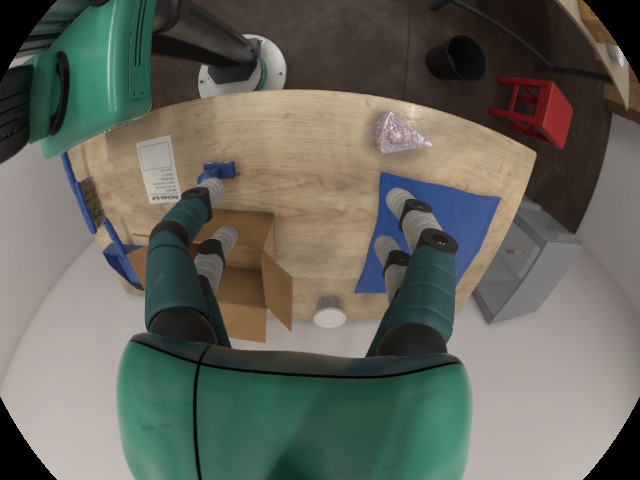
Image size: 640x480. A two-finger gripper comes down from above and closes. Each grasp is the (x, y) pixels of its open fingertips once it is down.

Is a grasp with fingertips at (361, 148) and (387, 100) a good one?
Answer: No

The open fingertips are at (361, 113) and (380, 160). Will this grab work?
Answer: No

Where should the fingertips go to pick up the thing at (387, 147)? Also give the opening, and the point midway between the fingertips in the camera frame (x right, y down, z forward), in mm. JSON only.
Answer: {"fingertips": [[386, 159], [412, 121]], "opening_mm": 77, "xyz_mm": [127, -160, 302]}

